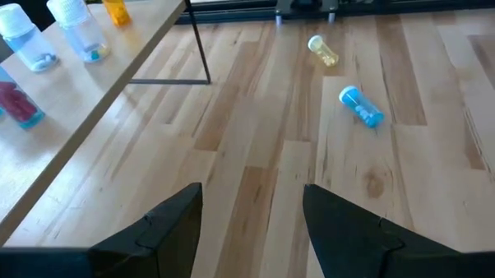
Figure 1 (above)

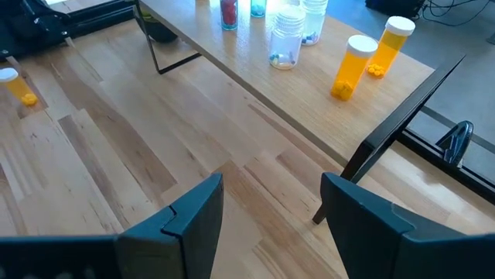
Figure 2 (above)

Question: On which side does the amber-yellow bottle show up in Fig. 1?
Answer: left

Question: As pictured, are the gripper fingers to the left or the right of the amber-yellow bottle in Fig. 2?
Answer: left

